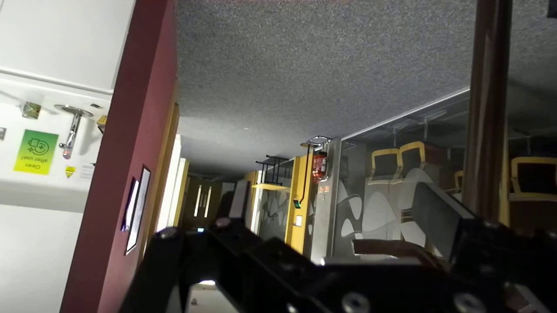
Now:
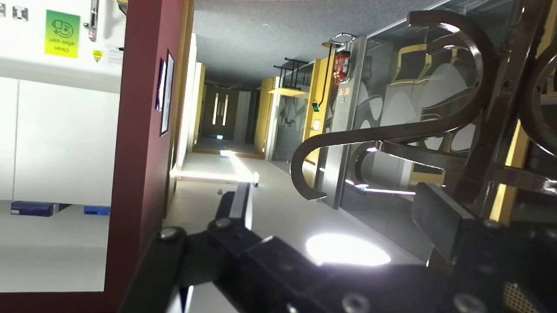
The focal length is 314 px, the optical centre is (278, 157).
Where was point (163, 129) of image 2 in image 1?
[130, 245]
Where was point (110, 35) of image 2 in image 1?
[86, 151]
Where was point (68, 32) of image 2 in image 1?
[43, 150]
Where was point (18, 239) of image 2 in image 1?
out of view
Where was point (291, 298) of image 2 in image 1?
on the gripper
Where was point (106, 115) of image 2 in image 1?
[68, 235]
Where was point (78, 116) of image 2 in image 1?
[36, 236]
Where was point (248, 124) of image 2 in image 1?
hidden
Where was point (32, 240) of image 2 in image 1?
out of view
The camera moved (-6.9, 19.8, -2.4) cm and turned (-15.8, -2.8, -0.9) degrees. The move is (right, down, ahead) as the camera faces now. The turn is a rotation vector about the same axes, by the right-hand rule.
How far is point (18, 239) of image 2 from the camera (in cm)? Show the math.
Match in image 1: out of view, so can't triangulate
Depth by eye ≈ 221.0 cm
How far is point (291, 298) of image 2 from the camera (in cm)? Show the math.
Match in image 1: it moves with the camera, so can't triangulate
Depth by eye ≈ 7.9 cm
